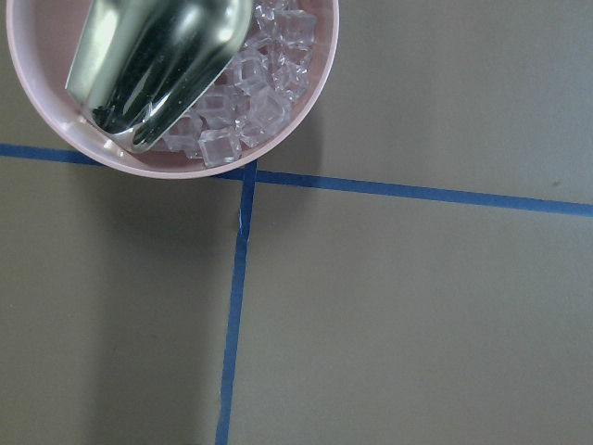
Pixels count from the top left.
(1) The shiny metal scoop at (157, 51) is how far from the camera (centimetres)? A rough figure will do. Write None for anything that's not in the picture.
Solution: 28 cm
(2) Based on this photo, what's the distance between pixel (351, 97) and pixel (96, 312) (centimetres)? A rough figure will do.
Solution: 27 cm
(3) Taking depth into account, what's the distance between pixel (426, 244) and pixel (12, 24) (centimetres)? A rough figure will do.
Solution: 33 cm
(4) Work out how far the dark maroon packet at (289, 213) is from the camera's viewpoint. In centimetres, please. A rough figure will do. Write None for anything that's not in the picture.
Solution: None
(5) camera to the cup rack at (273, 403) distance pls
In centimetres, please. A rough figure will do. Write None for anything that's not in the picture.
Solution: None
